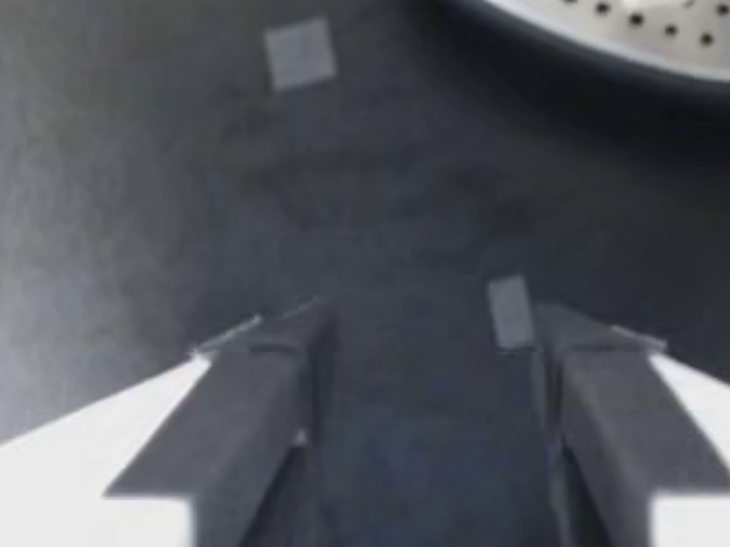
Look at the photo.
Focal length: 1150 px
Determine whether the spot at pixel (402, 325) or the spot at pixel (64, 475) is closer to the camera.
=> the spot at pixel (64, 475)
How far back from the lens is the spot at pixel (723, 282)? I need it in m.
=> 0.300 meters
The spot at pixel (64, 475) is how far from the spot at pixel (696, 316)? I need it in m.
=> 0.247 meters
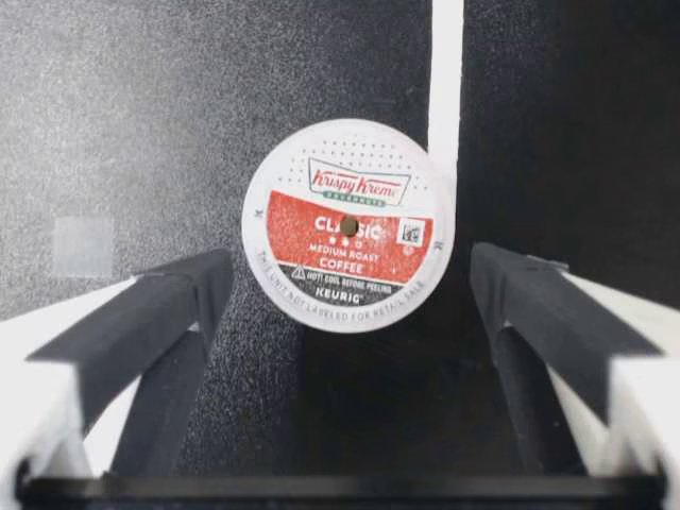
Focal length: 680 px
Determine whether the spot at pixel (364, 33) or the capsule at (349, 225) is closer to the camera.
=> the capsule at (349, 225)
How far back from the lens is the spot at pixel (176, 96)? I need it in m.
=> 0.200 meters
The spot at pixel (364, 33) is how far from the capsule at (349, 225)? I need it in m.
=> 0.069 meters
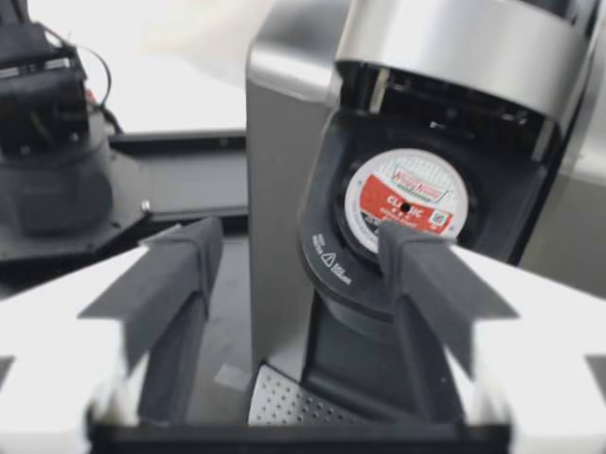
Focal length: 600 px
Determine whether the spot at pixel (270, 406) or the spot at pixel (349, 263) is closer to the camera.
=> the spot at pixel (349, 263)
How far back from the lens is the capsule container at (331, 260)? I need it in m.
=> 0.253 meters
The capsule container at (331, 260) is how far from the coffee capsule at (406, 200)? I need it in m.
=> 0.040 meters
